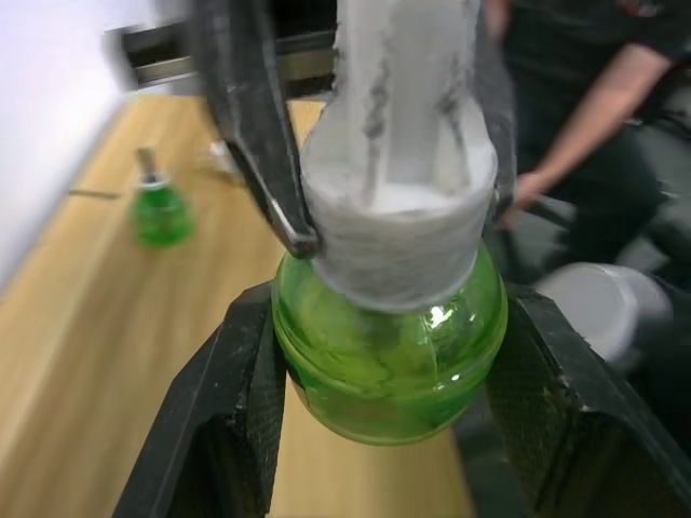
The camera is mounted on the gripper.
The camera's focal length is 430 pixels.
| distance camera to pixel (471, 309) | 0.069 metres |
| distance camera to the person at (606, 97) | 0.827 metres |
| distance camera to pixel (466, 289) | 0.068 metres |
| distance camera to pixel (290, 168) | 0.063 metres |
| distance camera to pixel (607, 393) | 0.059 metres |
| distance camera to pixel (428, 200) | 0.052 metres |
